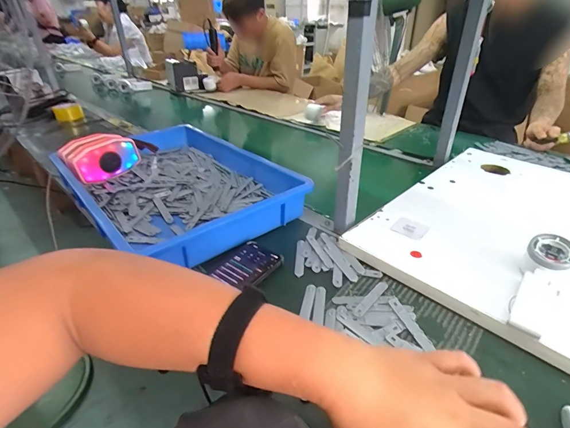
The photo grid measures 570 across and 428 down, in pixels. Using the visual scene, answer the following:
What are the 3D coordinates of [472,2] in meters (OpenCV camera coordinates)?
(0.394, -0.444, 0.705)

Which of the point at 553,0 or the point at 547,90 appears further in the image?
the point at 547,90

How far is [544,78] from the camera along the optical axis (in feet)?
3.745

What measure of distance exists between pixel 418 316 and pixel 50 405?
50.50 inches

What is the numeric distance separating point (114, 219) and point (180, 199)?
13.8cm

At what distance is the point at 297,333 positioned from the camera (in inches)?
10.42

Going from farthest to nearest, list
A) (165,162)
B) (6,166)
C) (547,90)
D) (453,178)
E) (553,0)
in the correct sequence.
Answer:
(6,166), (547,90), (553,0), (165,162), (453,178)

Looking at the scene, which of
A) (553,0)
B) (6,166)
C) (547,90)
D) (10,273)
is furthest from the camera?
(6,166)

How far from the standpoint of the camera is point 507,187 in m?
0.751

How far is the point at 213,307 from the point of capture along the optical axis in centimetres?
25.9

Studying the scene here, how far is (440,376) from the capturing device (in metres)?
0.269

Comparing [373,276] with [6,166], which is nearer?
[373,276]

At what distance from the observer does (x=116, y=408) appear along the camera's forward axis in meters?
1.095

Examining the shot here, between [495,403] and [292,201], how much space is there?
454 millimetres

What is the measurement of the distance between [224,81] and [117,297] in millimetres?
1595

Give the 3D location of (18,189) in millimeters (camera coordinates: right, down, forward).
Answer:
(-1785, -167, 2255)

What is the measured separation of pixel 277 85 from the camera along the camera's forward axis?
175.3 cm

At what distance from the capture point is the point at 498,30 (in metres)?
1.077

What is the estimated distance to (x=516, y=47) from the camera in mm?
1114

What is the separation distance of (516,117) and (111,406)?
1752mm

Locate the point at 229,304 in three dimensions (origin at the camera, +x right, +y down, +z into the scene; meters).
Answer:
(-0.044, 0.073, 0.270)

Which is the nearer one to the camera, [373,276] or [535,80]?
[373,276]

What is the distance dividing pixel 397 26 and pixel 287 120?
31.36 inches
